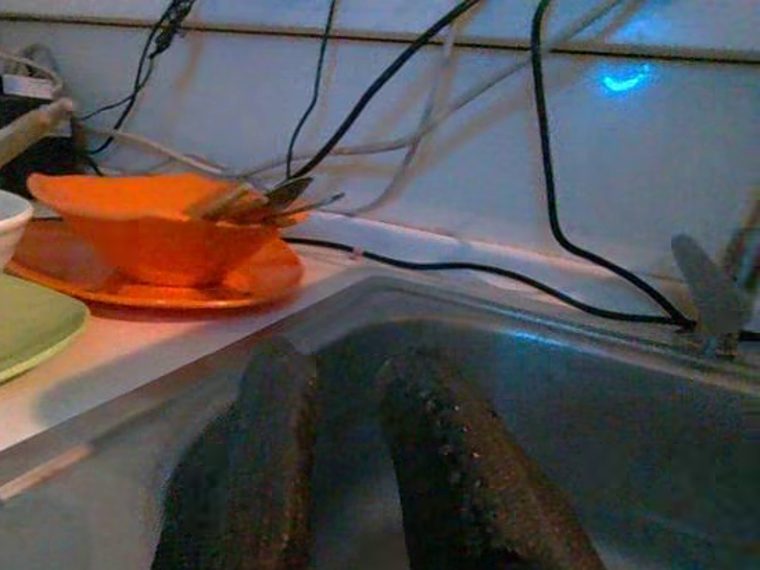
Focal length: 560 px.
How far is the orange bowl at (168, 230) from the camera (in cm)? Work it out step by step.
Actual size ~ 12.7 cm
Opposite edges: (74, 230), (276, 230)
Size in the image = 276 - 74 = 202 px
Depth = focal length * actual size / size in the image = 560 * 12.7 / 202 = 35.2 cm
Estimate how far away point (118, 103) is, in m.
0.648
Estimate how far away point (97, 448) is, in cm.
21.0
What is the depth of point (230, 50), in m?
0.556
